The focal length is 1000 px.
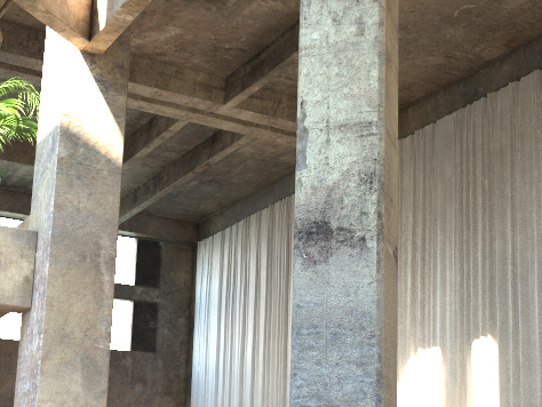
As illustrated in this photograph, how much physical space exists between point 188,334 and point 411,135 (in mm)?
10835

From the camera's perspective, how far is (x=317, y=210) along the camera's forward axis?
3582mm

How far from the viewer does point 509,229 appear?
16311mm

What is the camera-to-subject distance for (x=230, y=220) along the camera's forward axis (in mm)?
26492

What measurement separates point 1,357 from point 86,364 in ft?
56.6

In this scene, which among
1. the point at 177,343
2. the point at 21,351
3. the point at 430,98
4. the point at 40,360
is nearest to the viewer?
the point at 40,360

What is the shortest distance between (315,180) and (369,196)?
0.21 m

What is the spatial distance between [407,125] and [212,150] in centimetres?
435

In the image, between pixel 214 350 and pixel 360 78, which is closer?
pixel 360 78

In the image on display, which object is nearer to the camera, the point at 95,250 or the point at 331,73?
the point at 331,73

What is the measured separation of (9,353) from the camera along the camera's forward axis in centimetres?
2527

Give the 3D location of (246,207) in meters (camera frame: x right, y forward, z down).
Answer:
(-0.61, 25.76, 0.12)

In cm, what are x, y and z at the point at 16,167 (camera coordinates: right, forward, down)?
(-596, 2436, -81)

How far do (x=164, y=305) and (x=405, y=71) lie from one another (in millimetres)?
11851

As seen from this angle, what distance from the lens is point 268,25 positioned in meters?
16.9

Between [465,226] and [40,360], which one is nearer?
[40,360]

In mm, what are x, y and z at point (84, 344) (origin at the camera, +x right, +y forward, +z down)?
(-1626, 8861, 1240)

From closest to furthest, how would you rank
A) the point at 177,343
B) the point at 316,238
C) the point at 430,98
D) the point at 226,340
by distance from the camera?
the point at 316,238, the point at 430,98, the point at 226,340, the point at 177,343

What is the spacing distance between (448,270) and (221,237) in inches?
391

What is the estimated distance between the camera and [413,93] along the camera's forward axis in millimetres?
19212

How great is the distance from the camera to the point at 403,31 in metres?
16.8

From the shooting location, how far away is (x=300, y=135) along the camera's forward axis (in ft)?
12.2

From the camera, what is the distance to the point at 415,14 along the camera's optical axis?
53.4 ft
